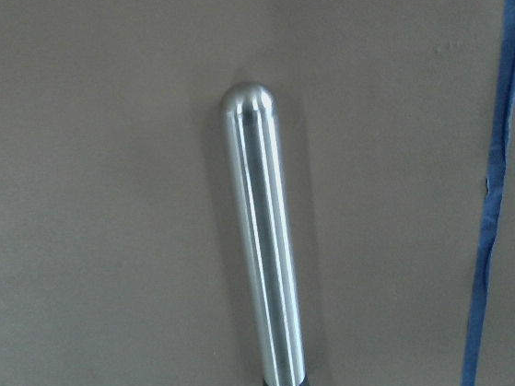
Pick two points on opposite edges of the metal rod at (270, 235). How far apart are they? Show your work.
Real span ≈ 2.3 cm
Endpoints: (243, 240), (289, 233)
Span in pixels = √((289 - 243)² + (240 - 233)²) = 47 px
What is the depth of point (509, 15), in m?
0.177
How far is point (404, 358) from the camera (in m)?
0.277
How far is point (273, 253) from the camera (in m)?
0.210
